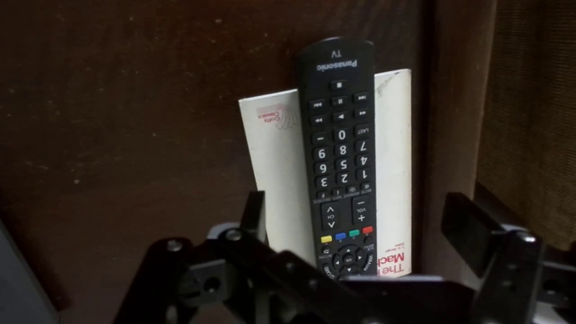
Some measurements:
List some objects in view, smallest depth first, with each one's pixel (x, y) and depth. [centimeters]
1. black remote control: [335, 77], 20.1 cm
2. white book: [272, 122], 22.8 cm

